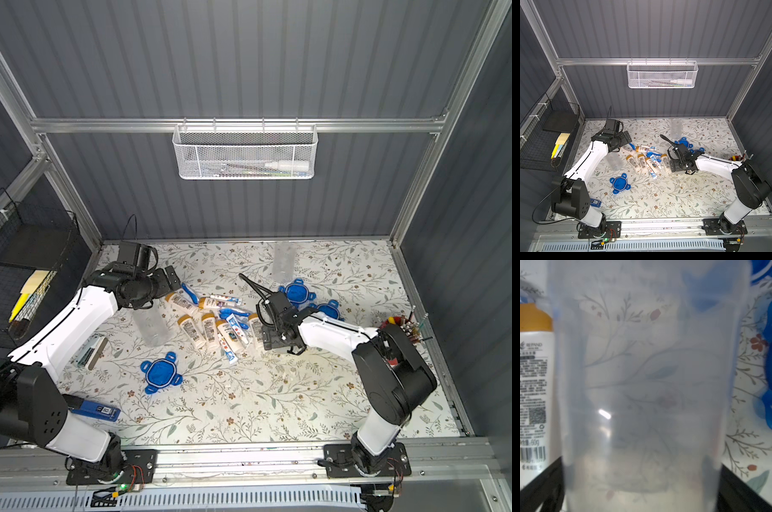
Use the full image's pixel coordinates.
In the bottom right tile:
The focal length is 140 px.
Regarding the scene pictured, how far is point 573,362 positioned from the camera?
0.388 ft

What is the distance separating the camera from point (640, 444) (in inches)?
5.00

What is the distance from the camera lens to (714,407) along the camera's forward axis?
13.0 centimetres

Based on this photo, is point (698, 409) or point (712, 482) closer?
point (712, 482)

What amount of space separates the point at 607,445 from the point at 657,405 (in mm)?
55

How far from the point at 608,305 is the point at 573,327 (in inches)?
1.34

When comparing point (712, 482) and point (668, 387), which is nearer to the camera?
point (712, 482)

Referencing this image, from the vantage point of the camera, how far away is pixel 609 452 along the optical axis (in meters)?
0.125

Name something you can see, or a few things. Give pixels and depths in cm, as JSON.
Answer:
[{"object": "tan-capped bottle", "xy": [529, 369], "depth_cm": 10.8}]

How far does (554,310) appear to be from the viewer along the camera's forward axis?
11.5 cm

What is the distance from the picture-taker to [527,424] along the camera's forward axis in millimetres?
112

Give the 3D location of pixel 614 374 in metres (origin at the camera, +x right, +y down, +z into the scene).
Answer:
(-0.028, -0.009, 0.122)

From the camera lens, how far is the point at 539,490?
0.066 meters

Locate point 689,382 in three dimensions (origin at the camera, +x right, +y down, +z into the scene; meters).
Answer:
(0.038, -0.003, 0.127)

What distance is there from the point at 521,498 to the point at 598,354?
94 millimetres

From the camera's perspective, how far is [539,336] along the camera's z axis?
108 millimetres

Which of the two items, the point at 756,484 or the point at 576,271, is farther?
the point at 756,484

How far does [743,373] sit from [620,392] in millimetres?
111
